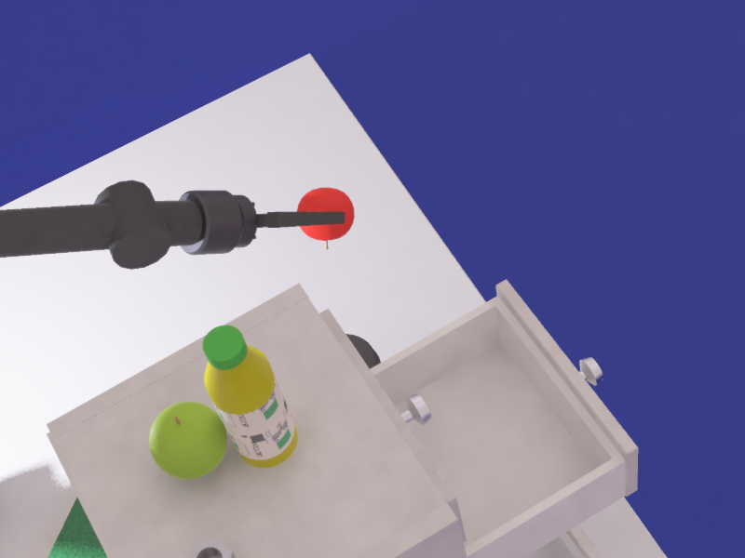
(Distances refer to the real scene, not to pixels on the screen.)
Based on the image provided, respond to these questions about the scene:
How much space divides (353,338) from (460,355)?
0.307 m

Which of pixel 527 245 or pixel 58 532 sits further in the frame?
pixel 527 245

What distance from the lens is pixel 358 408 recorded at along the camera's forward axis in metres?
1.175

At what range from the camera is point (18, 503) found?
1.813 metres

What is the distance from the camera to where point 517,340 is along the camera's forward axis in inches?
53.96

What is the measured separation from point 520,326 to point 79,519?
2.184 ft

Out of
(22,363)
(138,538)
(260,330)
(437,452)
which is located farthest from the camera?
(22,363)

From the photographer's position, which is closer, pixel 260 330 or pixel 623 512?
pixel 260 330

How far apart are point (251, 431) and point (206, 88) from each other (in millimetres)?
2388

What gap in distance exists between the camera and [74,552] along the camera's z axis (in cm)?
172.1

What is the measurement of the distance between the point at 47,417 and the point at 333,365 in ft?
2.574

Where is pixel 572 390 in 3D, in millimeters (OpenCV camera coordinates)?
(180, 100, 1314)

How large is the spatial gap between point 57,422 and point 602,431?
1.549 feet

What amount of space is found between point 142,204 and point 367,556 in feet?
1.725

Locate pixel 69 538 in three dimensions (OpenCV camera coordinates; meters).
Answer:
(-0.360, 0.309, 1.732)

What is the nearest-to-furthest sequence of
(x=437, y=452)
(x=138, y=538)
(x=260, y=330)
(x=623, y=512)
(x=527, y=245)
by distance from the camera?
1. (x=138, y=538)
2. (x=260, y=330)
3. (x=437, y=452)
4. (x=623, y=512)
5. (x=527, y=245)

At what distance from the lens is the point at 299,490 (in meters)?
1.143

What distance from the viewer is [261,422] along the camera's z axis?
109.8 centimetres

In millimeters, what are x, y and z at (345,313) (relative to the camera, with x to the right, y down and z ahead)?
(-34, 45, 1894)

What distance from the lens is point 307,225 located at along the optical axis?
5.184 feet

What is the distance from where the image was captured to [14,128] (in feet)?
11.233

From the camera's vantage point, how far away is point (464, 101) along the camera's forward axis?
3.275 meters

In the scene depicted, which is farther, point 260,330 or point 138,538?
point 260,330
